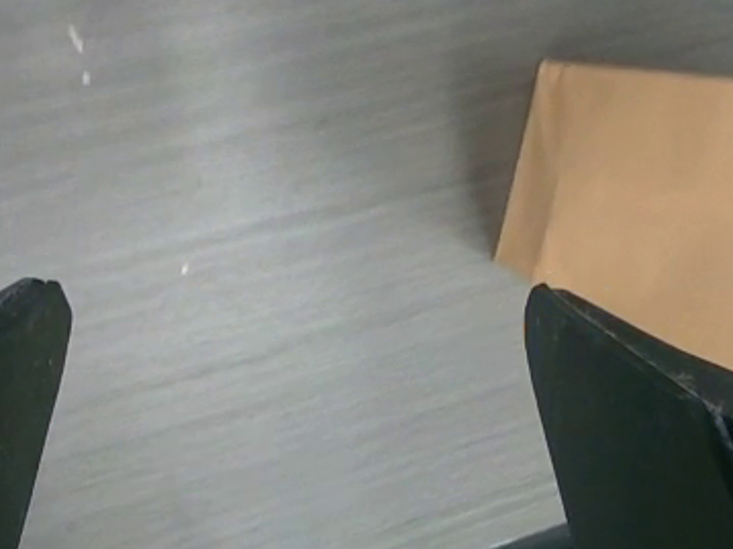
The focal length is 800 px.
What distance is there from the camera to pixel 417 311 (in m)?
0.439

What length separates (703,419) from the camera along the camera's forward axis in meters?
0.088

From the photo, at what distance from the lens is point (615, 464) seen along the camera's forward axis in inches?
4.44

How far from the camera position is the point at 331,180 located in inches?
15.75

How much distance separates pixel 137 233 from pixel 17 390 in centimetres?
26.3

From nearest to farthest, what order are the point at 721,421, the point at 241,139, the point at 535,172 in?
the point at 721,421 < the point at 241,139 < the point at 535,172

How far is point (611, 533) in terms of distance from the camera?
115mm

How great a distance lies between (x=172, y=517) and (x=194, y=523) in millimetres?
13

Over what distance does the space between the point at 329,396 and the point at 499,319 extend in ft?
0.341

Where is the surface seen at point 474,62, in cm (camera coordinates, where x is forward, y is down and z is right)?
(40.6, -10.9, 5.5)

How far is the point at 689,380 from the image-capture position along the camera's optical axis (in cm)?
9.9

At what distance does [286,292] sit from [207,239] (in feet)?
0.165

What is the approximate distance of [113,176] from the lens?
0.364 metres

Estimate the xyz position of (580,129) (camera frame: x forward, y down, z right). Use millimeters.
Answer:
(376, -68, 100)

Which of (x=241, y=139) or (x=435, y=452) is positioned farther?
(x=435, y=452)

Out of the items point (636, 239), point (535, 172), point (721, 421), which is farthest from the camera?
point (535, 172)

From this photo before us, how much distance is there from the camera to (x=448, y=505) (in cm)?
48.5

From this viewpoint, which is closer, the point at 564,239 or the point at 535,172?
the point at 564,239

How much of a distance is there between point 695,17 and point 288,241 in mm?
256

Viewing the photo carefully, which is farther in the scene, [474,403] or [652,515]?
[474,403]

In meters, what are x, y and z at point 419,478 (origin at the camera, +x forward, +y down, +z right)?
(0.472, 0.115, 0.029)

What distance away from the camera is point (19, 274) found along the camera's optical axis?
1.193ft

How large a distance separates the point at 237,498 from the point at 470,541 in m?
0.149
